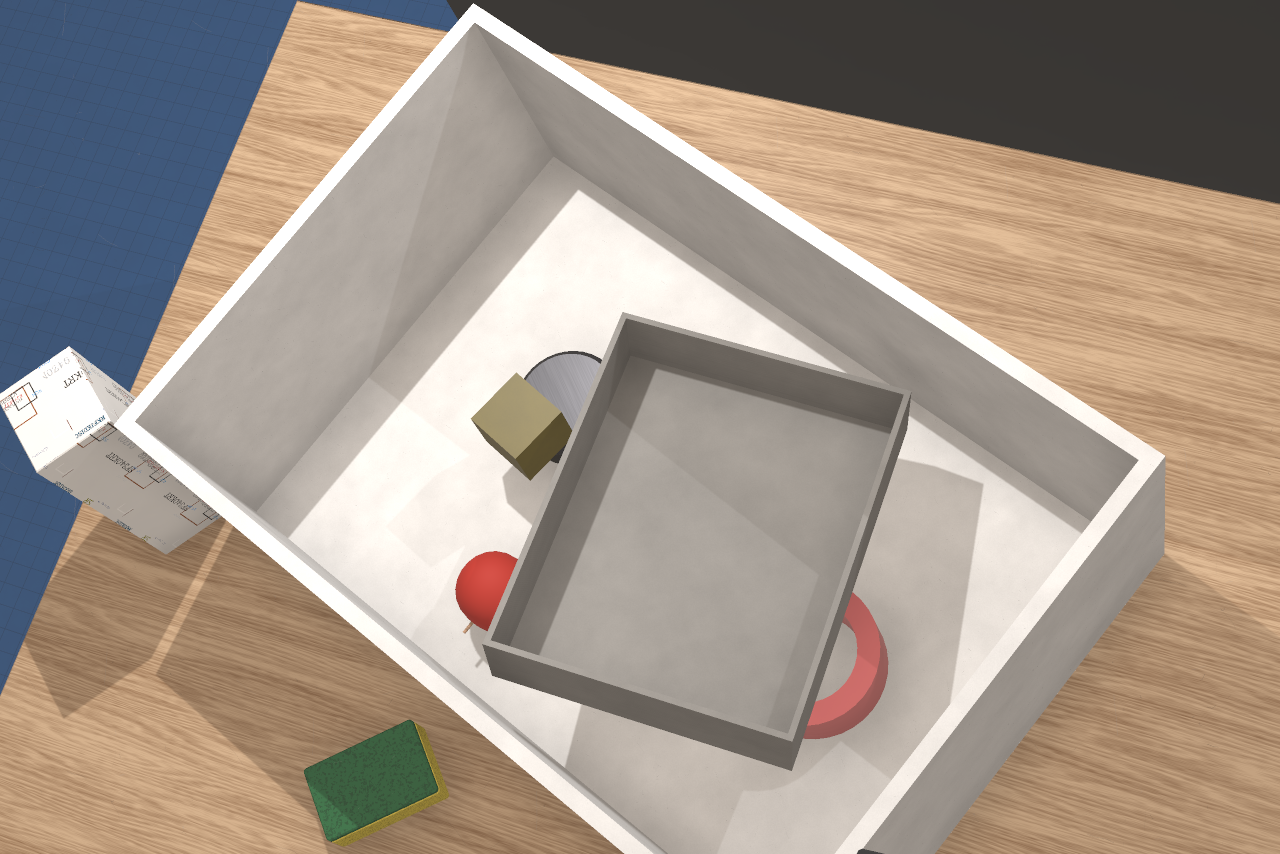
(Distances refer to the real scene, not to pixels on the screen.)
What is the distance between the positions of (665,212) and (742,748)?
438 mm

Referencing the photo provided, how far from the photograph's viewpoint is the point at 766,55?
2.00m

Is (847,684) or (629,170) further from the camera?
(629,170)

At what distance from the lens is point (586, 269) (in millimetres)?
1679

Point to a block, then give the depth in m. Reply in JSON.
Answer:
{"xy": [523, 426], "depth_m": 1.551}

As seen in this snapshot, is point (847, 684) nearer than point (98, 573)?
Yes

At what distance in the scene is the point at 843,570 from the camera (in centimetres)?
147.6

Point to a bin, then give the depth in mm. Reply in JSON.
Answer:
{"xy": [701, 539], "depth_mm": 1494}

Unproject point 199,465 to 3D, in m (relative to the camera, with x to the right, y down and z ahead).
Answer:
(-0.331, 0.029, 1.572)

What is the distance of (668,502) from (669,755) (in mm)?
187

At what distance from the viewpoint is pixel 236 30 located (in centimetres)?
283.0

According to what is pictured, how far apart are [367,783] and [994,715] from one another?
0.48m

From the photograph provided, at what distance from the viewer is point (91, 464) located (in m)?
1.52

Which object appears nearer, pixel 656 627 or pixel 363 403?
pixel 656 627

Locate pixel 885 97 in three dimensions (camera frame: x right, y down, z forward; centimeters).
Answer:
(23.4, -31.4, 199.7)

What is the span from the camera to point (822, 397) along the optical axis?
1526 millimetres

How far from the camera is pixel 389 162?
1.54 meters

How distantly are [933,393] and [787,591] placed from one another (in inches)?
7.22

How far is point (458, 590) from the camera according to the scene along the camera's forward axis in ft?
5.11
